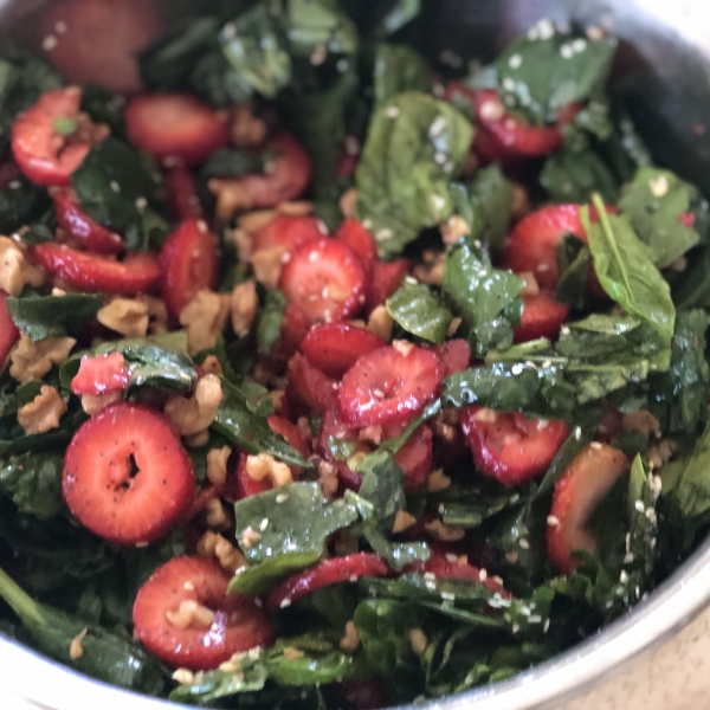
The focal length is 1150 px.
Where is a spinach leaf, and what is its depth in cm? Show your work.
Position in the image: (410, 167)
Edge pixels: (382, 256), (431, 97)
Size in pixels = sqrt((431 - 382)^2 + (256 - 97)^2) = 166 px
Physical size: about 4.6 cm
Depth = focal length * physical size / size in pixels = 1150 * 4.6 / 166 = 31.9 cm
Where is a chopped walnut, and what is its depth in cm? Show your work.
Position in the image: (205, 320)
Edge pixels: (192, 354), (214, 292)
Size in pixels = sqrt((214 - 192)^2 + (354 - 292)^2) = 66 px
Physical size: about 1.7 cm
Depth = focal length * physical size / size in pixels = 1150 * 1.7 / 66 = 29.6 cm
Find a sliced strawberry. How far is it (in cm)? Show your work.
Position in the image: (128, 475)
Edge pixels: (116, 404), (139, 543)
Size in pixels = sqrt((139 - 116)^2 + (543 - 404)^2) = 141 px
Physical size: about 3.1 cm
Depth = focal length * physical size / size in pixels = 1150 * 3.1 / 141 = 25.3 cm
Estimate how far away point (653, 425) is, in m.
0.268
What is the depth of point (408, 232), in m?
0.311
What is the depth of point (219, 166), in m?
0.329
